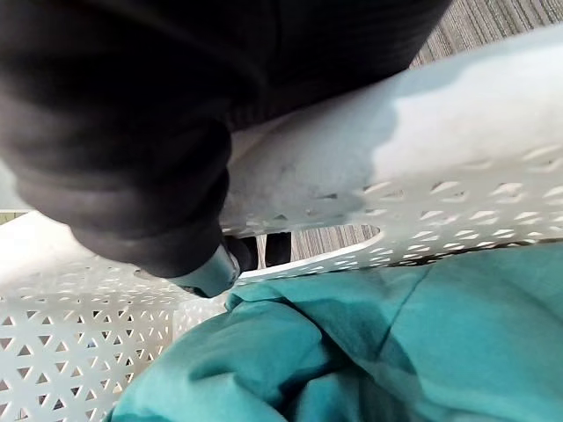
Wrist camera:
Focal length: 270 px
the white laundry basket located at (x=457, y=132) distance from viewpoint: 0.06 meters
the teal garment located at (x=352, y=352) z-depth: 0.12 meters
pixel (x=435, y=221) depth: 0.10 meters
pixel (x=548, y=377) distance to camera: 0.09 meters
